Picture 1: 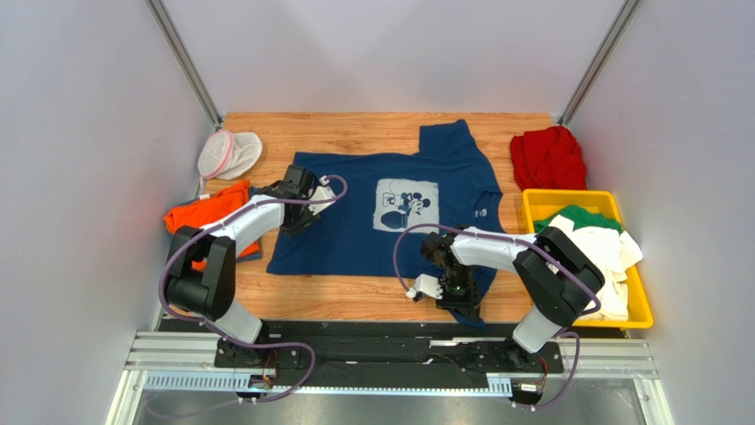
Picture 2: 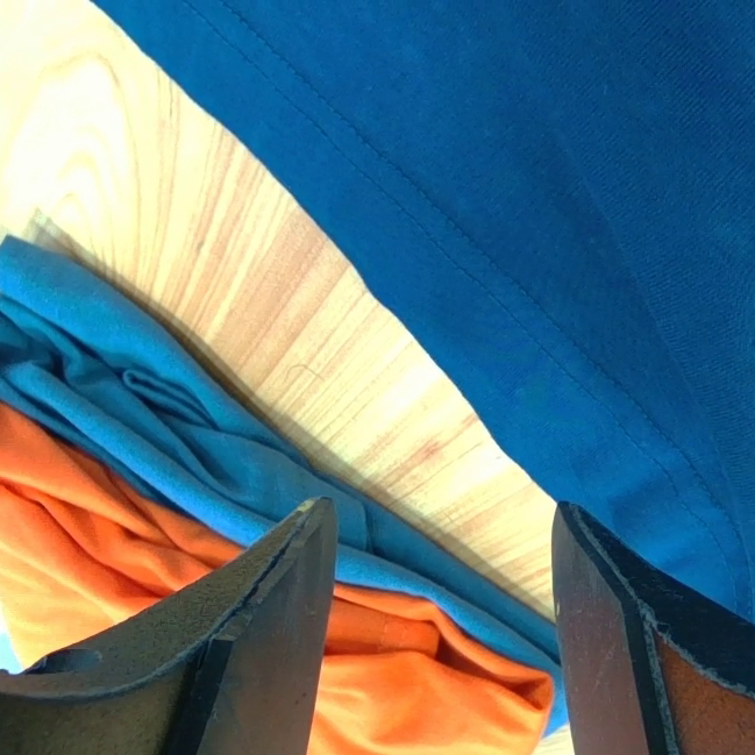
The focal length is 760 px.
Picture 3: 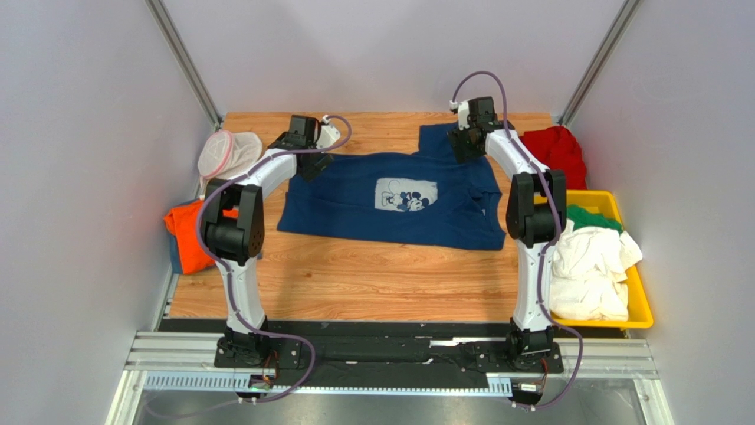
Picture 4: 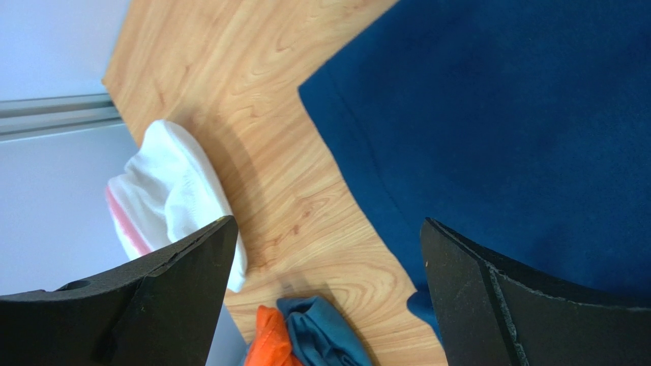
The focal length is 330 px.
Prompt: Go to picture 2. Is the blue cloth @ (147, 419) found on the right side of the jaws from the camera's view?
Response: no

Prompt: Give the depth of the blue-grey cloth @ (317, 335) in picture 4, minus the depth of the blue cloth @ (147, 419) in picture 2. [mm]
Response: 42 mm

